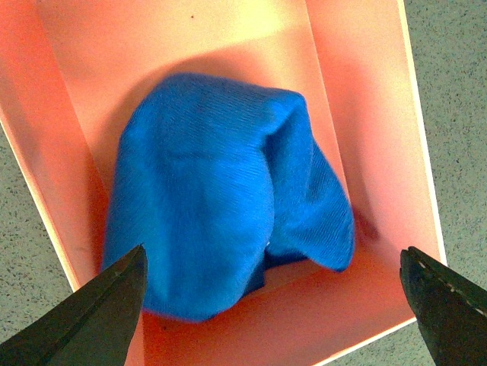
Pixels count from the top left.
Query: Going 80 millimeters along the direction the fingers point: short of the bin located at <365, 152> still?
Result: yes
Query: gripper has to go left to reach the bin located at <365, 152>?
Result: no
